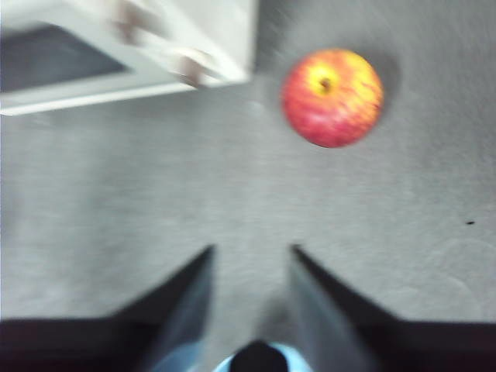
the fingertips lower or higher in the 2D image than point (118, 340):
higher
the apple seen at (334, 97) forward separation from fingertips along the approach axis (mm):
142
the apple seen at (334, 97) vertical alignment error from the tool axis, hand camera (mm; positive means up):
+40
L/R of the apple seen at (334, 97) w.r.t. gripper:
right
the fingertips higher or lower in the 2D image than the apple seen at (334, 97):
lower
